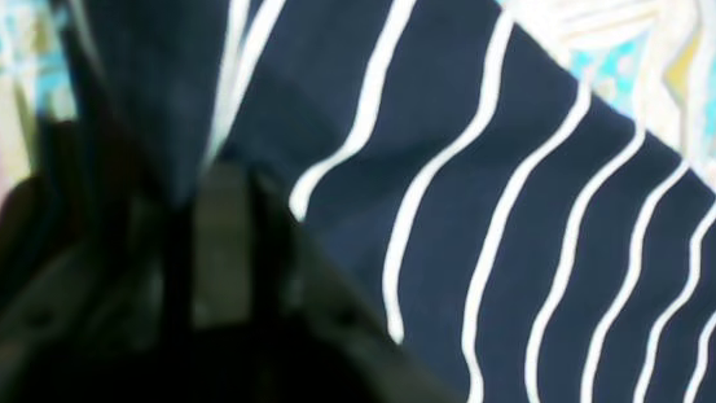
- the spot at pixel <253, 227> depth (from camera) (cm): 10.0
- the spot at pixel <626, 96> depth (from camera) (cm): 19.9
- the spot at pixel <180, 143> distance from viewpoint (cm): 10.5
- range to the spot at pixel <140, 18> (cm): 10.1
- the spot at pixel <140, 18> ↔ the spot at pixel <31, 175> distance (cm): 2.8
